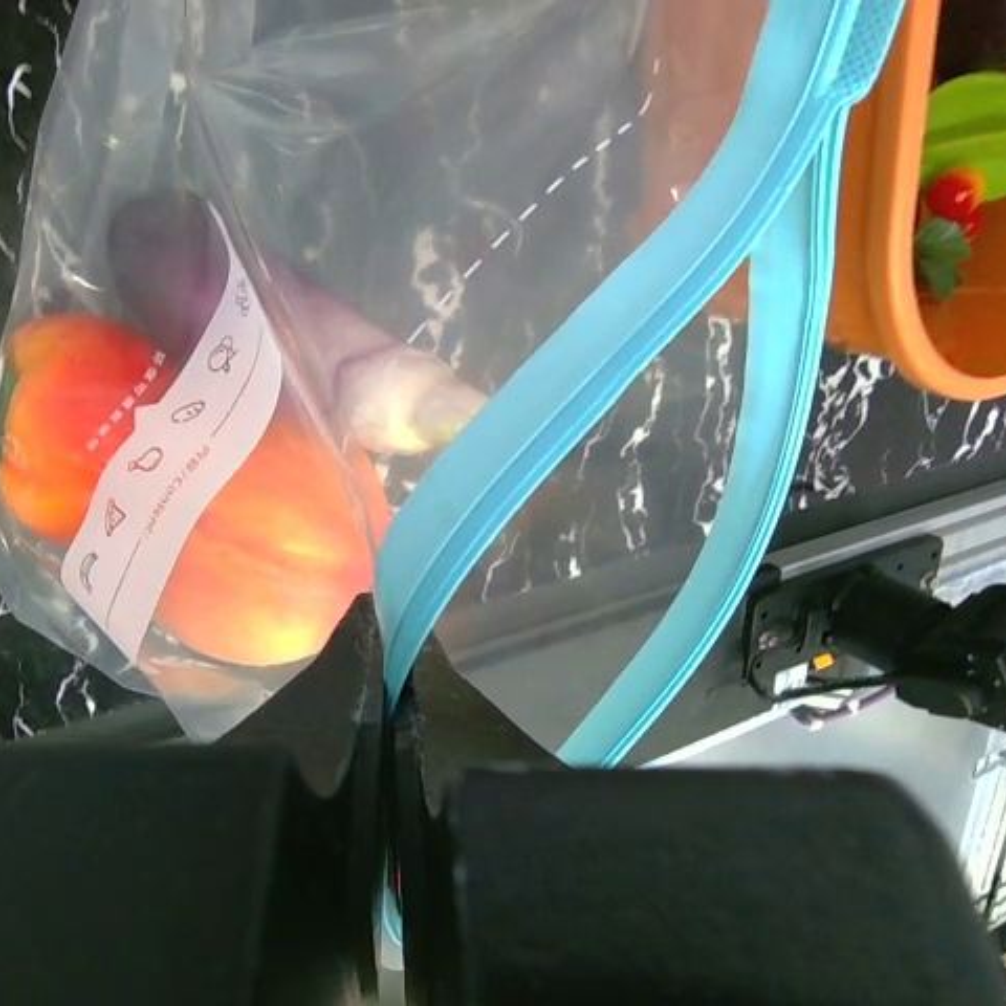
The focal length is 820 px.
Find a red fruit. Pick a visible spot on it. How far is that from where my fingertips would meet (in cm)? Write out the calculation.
Where the fingertips would meet: pixel (392, 617), depth ~ 14.9 cm
Red fruit: pixel (952, 198), depth ~ 41.2 cm
Forward = object depth - fingertip depth = 41.2 - 14.9 = 26.3 cm
Right of the fingertips ~ 28.2 cm
Down from the fingertips ~ -17.9 cm
Distance = sqrt(forward**2 + right**2 + down**2) = sqrt(26.3**2 + 28.2**2 + (-17.9)**2) = 42.5 cm
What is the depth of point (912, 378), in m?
0.303
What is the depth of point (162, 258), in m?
0.322
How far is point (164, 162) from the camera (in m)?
0.319
